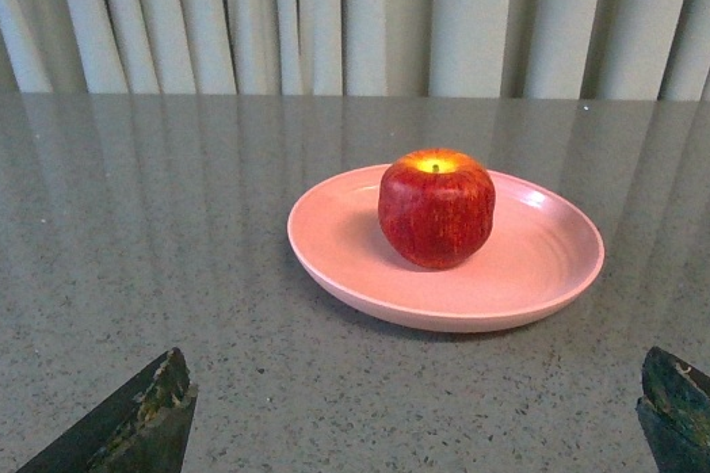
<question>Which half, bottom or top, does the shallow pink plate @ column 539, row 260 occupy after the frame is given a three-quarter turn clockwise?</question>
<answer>Top.</answer>
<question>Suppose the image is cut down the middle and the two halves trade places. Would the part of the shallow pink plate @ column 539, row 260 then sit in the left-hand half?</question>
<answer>Yes.</answer>
